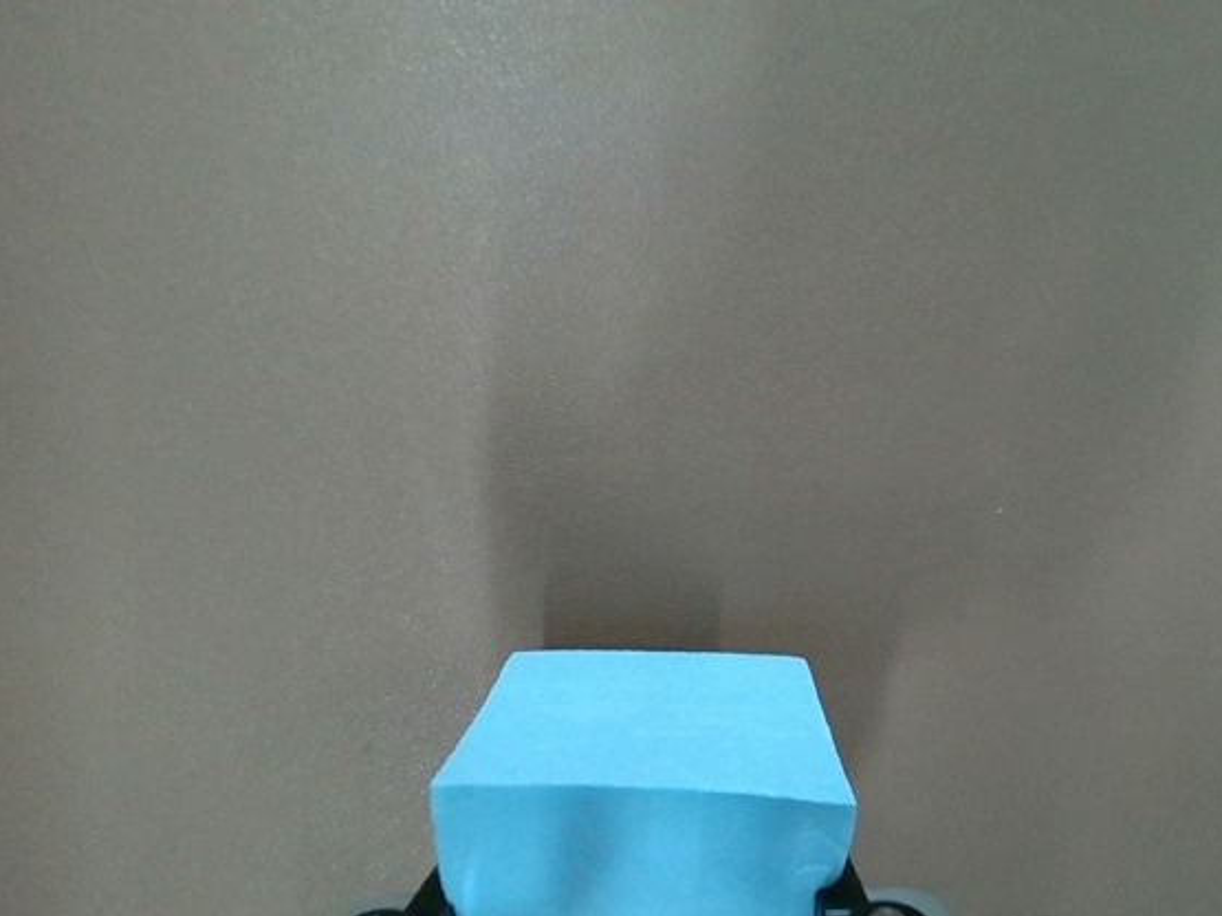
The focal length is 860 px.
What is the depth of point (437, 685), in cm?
18.9
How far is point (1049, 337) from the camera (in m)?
0.180
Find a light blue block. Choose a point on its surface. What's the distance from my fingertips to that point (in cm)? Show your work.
Where the fingertips would meet: at (651, 842), depth ≈ 16.4 cm
Light blue block: at (646, 809), depth ≈ 11.5 cm
Forward = object depth - fingertip depth = 11.5 - 16.4 = -4.9 cm
Right of the fingertips ≈ 0.2 cm
Down from the fingertips ≈ -2.2 cm
Total distance = √(forward² + right² + down²) = √((-4.9)² + 0.2² + (-2.2)²) = 5.4 cm
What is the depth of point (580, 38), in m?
0.165
